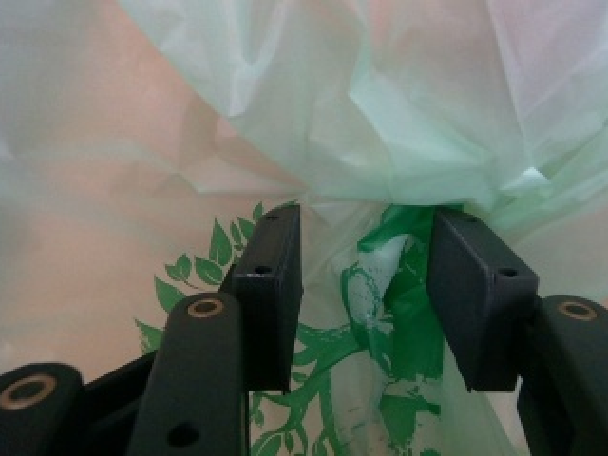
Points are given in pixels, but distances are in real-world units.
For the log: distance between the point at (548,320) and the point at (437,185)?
approx. 5.0 centimeters

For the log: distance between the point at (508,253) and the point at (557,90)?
approx. 3.9 centimeters

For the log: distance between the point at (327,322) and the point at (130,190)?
approx. 9.8 centimeters

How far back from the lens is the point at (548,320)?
approx. 6.7 centimeters

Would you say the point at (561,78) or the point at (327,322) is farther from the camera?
the point at (327,322)

